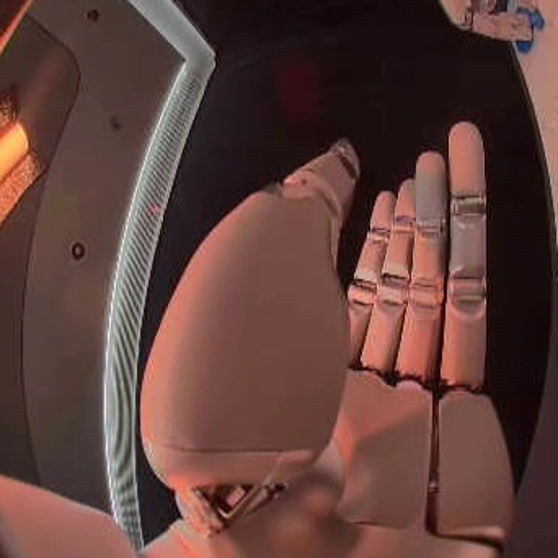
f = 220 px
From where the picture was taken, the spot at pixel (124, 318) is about 95.3 cm away.
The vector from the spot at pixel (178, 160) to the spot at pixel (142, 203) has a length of 24.6 cm.
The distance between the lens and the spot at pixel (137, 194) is 93.2 cm.
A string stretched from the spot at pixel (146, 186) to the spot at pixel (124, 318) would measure 50.9 cm.
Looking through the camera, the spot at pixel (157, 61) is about 86.6 cm away.
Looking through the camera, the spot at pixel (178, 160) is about 101.3 cm away.
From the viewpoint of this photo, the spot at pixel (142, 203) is 94.8 cm away.
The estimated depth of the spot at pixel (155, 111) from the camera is 93.3 cm.
